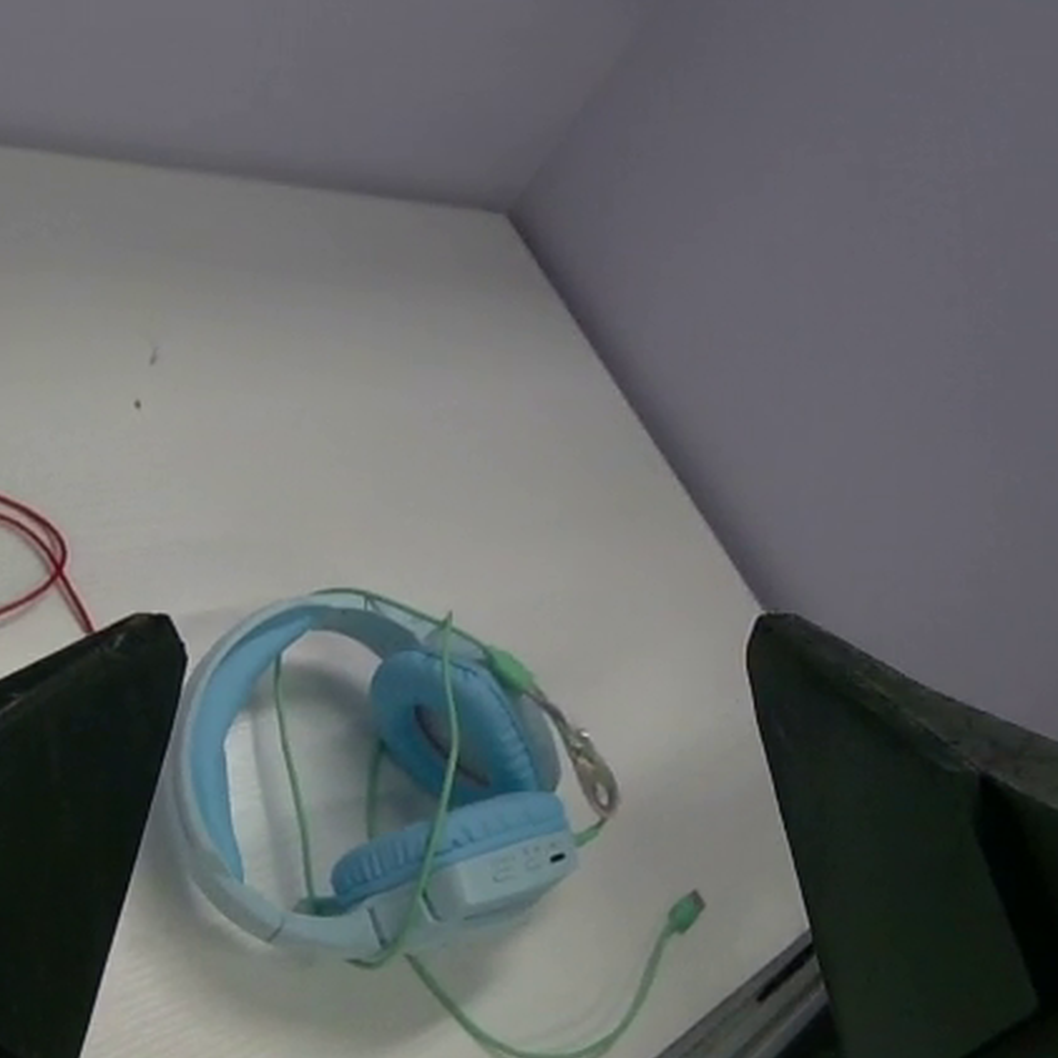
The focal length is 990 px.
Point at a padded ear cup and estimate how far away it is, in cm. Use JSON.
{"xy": [378, 868], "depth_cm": 43.6}
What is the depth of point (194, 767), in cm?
43.8
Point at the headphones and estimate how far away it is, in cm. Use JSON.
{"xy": [468, 722], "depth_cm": 50.0}
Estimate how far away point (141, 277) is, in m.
0.67
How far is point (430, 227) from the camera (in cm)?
92.1
